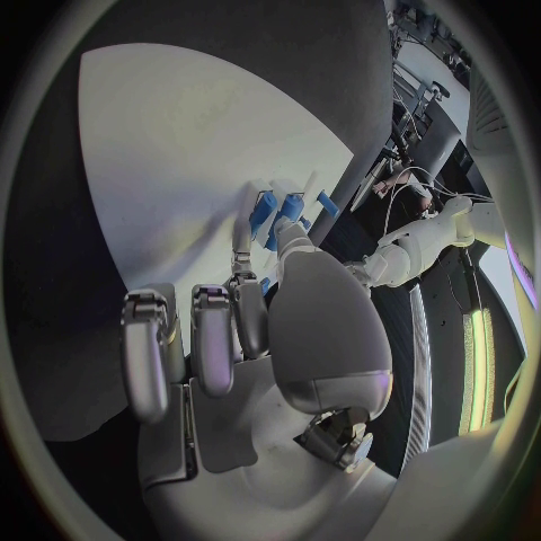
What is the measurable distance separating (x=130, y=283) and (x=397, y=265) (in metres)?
0.466

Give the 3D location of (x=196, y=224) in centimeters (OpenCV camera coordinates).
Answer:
(-5.4, -2.8, 10.9)

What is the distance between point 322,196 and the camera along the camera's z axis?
235 mm

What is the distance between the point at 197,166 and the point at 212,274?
0.112 m

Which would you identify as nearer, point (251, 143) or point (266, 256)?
point (251, 143)

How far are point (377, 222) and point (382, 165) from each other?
3.304 feet

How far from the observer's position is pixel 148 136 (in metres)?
0.048

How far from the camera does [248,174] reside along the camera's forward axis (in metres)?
0.114

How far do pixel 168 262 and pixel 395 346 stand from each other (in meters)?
1.981

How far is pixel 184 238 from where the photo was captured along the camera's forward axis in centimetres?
10.8

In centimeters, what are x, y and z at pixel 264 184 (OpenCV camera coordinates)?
(-0.2, -6.0, 12.6)

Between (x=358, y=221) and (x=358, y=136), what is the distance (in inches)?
89.58

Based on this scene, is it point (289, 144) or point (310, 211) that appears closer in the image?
point (289, 144)

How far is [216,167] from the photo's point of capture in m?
0.090

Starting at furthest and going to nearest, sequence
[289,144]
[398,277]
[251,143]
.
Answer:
[398,277], [289,144], [251,143]

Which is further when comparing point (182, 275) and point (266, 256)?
point (266, 256)

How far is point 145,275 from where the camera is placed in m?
0.097

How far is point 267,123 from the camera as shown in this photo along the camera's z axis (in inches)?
3.60

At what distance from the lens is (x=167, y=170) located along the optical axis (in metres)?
0.067

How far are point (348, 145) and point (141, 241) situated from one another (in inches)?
12.31

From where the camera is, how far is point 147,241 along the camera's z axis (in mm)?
82

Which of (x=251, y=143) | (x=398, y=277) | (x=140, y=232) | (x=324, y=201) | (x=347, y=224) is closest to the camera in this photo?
(x=140, y=232)

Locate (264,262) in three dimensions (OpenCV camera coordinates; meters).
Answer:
(-0.003, -0.012, 0.283)
